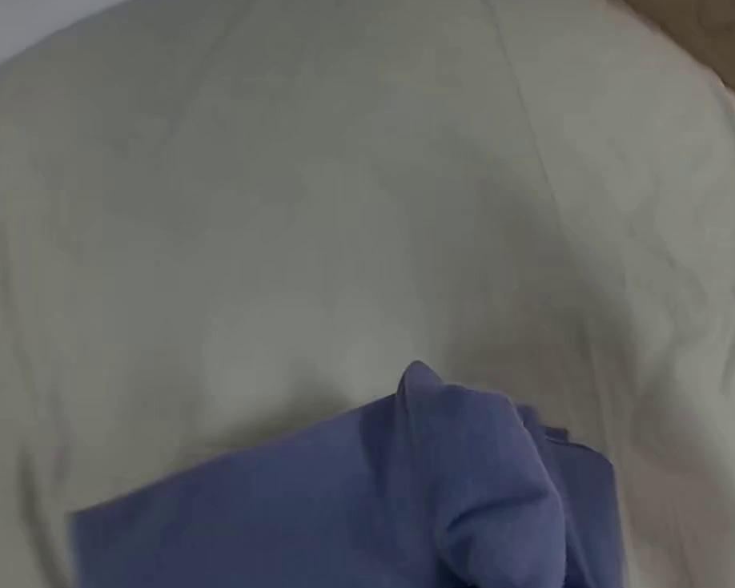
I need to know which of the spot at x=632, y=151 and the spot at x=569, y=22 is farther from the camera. Between the spot at x=569, y=22 and the spot at x=632, y=151, the one that lies farther from the camera is the spot at x=569, y=22.
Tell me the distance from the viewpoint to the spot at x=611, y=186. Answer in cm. The depth of the spot at x=611, y=186 is 31.8cm.
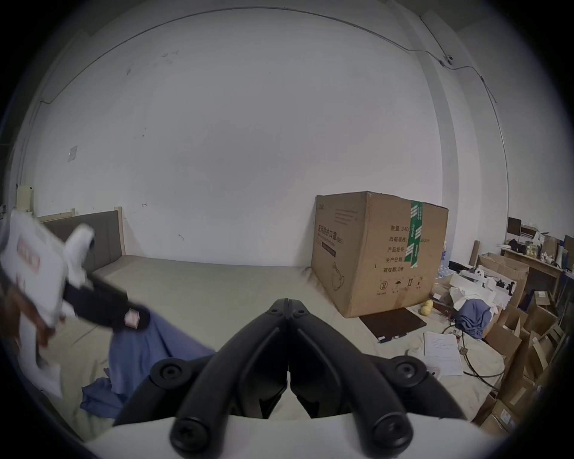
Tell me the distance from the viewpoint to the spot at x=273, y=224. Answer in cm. The depth of the spot at x=273, y=224 is 111.9cm.
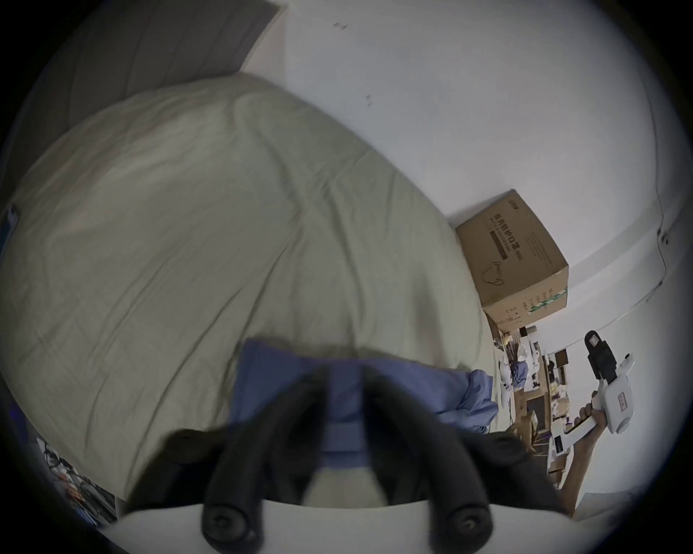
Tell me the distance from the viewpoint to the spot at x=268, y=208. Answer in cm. The depth of the spot at x=268, y=208 is 28.0cm.
